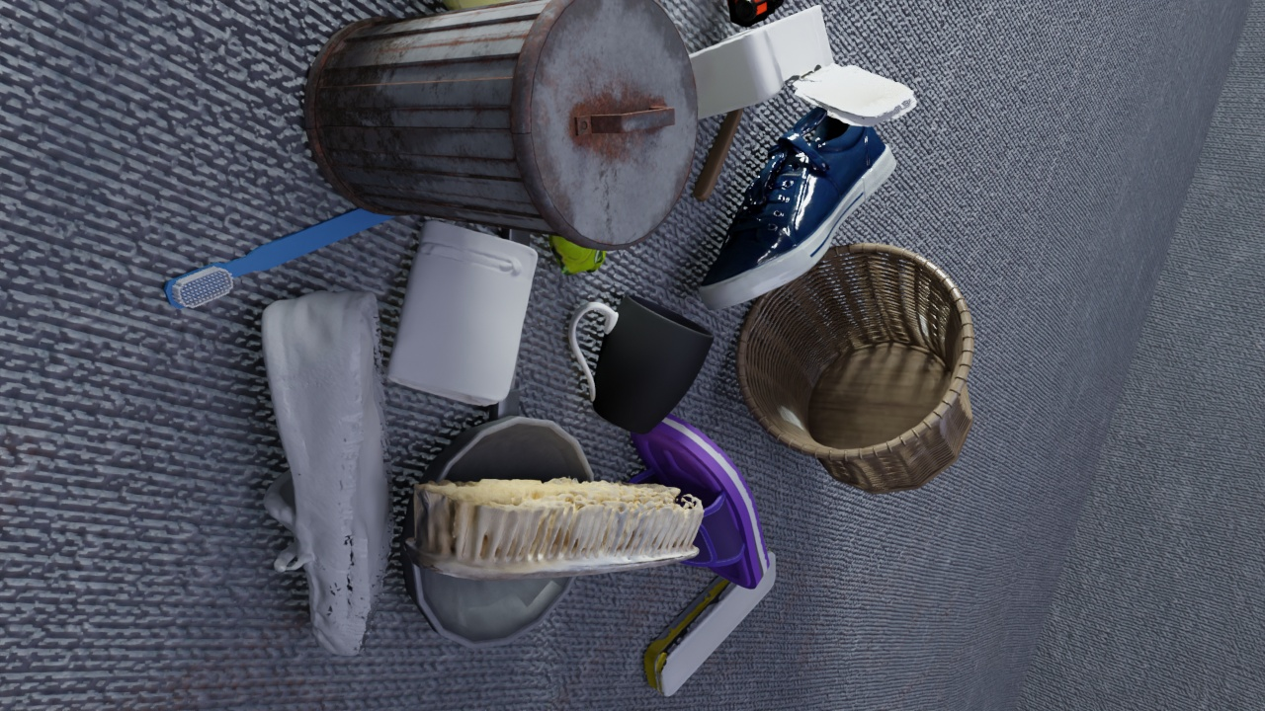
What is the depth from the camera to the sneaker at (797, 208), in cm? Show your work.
Edge pixels: (862, 127), (709, 308)
True span across the line of sight ≈ 22.5 cm
Span in pixels = sqrt((862 - 709)^2 + (308 - 127)^2) = 237 px
Focal length ≈ 910 px
Distance = focal length * true span / span in pixels = 910 * 22.5 / 237 = 86.4 cm
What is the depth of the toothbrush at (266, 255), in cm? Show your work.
Edge pixels: (167, 300), (389, 216)
True span across the line of sight ≈ 14.3 cm
Span in pixels = sqrt((389 - 167)^2 + (300 - 216)^2) = 237 px
Distance = focal length * true span / span in pixels = 910 * 14.3 / 237 = 54.9 cm
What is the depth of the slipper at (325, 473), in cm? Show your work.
Edge pixels: (318, 291), (339, 655)
True span across the line of sight ≈ 22.8 cm
Span in pixels = sqrt((339 - 318)^2 + (655 - 291)^2) = 365 px
Distance = focal length * true span / span in pixels = 910 * 22.8 / 365 = 56.8 cm
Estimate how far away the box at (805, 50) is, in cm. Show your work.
Edge pixels: (695, 81), (912, 91)
True span across the line of sight ≈ 17.5 cm
Span in pixels = sqrt((912 - 695)^2 + (91 - 81)^2) = 217 px
Distance = focal length * true span / span in pixels = 910 * 17.5 / 217 = 73.4 cm
